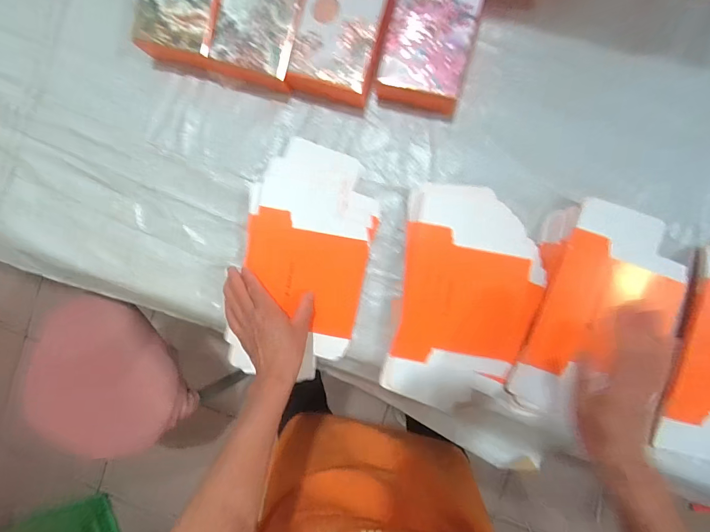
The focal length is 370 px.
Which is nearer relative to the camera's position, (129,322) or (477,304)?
(477,304)

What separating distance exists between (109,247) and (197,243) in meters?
0.13

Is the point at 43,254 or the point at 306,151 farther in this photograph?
the point at 43,254

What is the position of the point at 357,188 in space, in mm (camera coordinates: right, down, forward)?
(3, -100, 476)

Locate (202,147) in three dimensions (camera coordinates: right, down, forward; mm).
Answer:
(-207, -161, 500)

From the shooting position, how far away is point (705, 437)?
1.479ft

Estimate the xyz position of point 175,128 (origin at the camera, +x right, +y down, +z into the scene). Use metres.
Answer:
(-0.245, -0.188, 0.505)

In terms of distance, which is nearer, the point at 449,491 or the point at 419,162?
the point at 419,162

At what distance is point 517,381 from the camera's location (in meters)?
0.45

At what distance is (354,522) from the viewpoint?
0.48 m

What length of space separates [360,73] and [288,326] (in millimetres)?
309

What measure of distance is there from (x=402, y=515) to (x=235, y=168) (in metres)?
0.54

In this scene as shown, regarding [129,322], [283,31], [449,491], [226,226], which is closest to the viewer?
[283,31]

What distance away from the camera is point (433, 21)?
419 millimetres

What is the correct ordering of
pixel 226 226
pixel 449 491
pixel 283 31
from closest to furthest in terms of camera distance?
pixel 283 31 < pixel 226 226 < pixel 449 491

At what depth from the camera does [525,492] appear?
1.15 meters

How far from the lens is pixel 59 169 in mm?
525

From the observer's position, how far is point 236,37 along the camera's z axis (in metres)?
0.44

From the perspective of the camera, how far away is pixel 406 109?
0.47 meters

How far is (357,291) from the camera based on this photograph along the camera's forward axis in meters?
0.48

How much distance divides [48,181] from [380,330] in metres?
0.52

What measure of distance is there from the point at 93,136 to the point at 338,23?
0.37 meters

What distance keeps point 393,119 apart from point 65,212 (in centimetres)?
47.7
